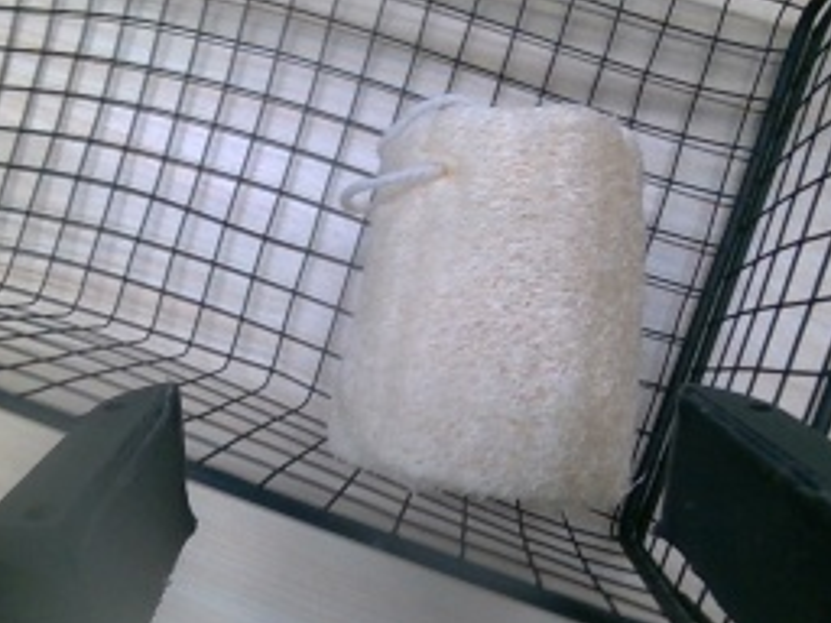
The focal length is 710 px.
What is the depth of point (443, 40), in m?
0.20
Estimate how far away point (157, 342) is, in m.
0.22
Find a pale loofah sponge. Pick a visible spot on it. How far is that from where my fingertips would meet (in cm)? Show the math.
Where the fingertips would meet: at (418, 423), depth ≈ 11.2 cm
Pale loofah sponge: at (491, 342), depth ≈ 13.3 cm
Ahead = object depth − fingertip depth = 13.3 − 11.2 = 2.1 cm
Right of the fingertips ≈ 1.6 cm
Down from the fingertips ≈ -1.4 cm
Distance = √(ahead² + right² + down²) = √(2.1² + 1.6² + (-1.4)²) = 3.0 cm
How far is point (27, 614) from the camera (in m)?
0.07
